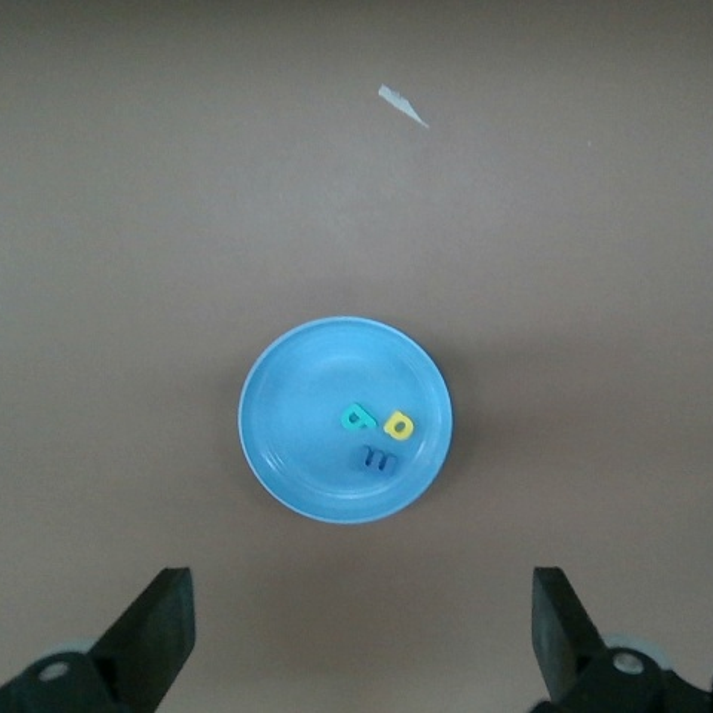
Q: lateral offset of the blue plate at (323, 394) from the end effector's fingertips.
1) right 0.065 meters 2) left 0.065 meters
2)
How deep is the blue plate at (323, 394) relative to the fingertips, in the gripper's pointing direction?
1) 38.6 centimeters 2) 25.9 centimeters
1)
